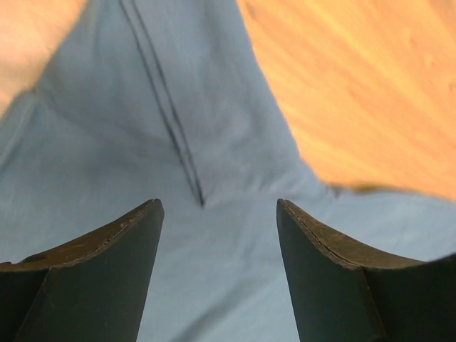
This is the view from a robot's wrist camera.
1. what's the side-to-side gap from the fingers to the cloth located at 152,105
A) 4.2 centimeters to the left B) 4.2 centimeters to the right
A) 4.2 centimeters to the left
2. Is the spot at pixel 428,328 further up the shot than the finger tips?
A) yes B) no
B) no
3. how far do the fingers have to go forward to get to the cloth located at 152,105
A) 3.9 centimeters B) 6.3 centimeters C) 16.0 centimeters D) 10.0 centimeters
B) 6.3 centimeters
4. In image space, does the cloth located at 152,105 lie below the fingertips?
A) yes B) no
B) no
